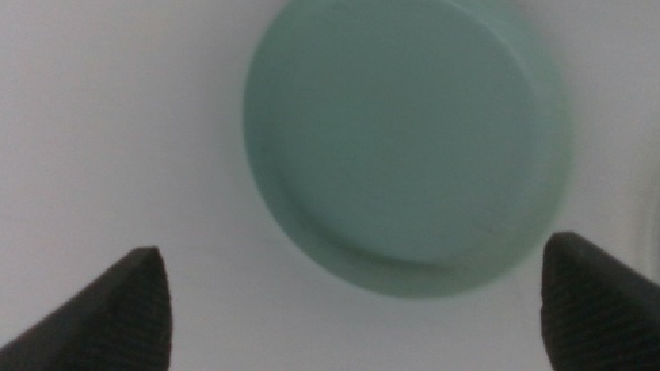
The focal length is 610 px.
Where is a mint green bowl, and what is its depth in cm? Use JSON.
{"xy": [408, 118], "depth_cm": 35.7}
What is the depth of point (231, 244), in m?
0.320
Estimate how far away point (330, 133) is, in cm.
34.5
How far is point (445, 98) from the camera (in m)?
0.365
